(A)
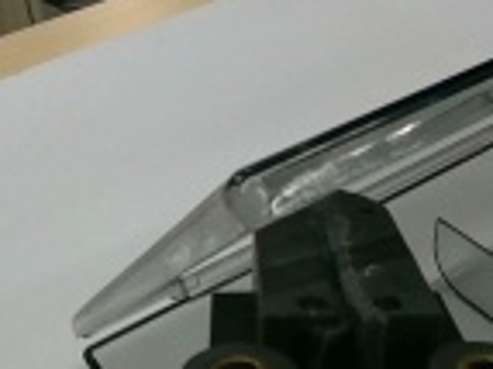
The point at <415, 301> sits 7.8 cm from the camera.
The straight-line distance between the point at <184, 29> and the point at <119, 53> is 4.4 cm.
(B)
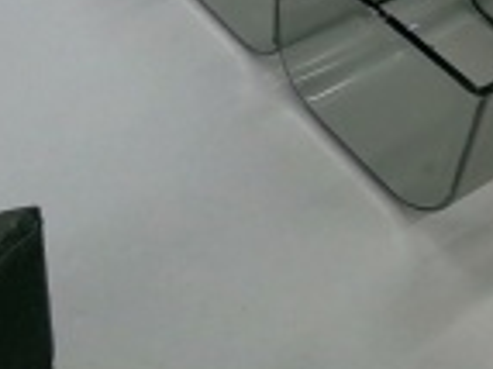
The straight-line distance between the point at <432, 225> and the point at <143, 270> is 6.4 cm.
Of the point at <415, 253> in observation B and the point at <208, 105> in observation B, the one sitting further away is the point at <208, 105> in observation B.
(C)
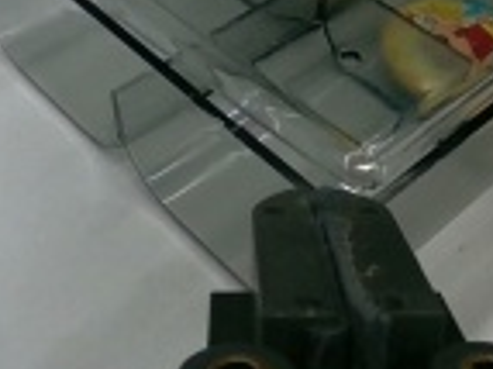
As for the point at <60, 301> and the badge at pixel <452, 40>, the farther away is the badge at pixel <452, 40>.
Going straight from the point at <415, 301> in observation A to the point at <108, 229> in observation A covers 22.3 cm.
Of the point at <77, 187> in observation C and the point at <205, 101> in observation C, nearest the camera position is the point at <205, 101> in observation C.
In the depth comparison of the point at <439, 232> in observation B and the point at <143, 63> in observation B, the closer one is the point at <439, 232> in observation B.
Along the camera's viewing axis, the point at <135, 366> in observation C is 14.2 cm out.
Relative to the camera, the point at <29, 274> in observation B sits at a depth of 8.2 cm.
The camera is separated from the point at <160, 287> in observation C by 15.3 cm.
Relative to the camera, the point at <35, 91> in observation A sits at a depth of 38.2 cm.
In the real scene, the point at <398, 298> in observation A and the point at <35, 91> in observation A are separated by 33.2 cm, point to point.
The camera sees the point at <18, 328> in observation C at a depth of 14.7 cm.
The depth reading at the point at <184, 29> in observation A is 43.3 cm.
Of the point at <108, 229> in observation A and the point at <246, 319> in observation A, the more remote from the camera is the point at <108, 229> in observation A.
